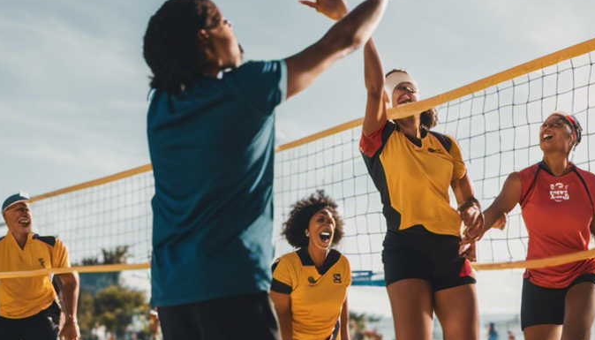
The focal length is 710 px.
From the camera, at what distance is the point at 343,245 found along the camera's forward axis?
5043 millimetres

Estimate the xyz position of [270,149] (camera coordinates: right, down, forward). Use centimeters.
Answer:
(-7, -6, 202)

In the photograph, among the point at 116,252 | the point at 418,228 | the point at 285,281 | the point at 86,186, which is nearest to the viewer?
the point at 418,228

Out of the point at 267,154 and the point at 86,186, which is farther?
the point at 86,186

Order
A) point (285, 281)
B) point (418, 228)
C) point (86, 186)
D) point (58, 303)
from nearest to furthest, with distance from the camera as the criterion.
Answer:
point (418, 228)
point (285, 281)
point (58, 303)
point (86, 186)

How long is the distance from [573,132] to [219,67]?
7.64 feet

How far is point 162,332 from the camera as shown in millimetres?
1972

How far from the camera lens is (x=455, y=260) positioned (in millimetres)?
3226

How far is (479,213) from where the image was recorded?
3.26 m

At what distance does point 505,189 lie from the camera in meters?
3.60

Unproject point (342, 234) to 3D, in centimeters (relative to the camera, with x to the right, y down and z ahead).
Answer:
(33, 46, 499)

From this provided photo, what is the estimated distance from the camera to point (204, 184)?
1.86 metres

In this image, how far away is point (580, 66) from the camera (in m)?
3.64

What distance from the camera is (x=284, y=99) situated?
193 cm

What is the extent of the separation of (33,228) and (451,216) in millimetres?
3312

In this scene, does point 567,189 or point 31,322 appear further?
point 31,322

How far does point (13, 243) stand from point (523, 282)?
350 cm

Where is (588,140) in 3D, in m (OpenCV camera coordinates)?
(1.62, -0.16, 3.82)

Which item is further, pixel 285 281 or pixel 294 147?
pixel 294 147

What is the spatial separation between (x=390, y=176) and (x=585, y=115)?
1.21 metres

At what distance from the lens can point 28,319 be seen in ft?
15.5

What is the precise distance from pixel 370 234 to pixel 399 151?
1485 millimetres

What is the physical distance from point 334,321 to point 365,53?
1750mm
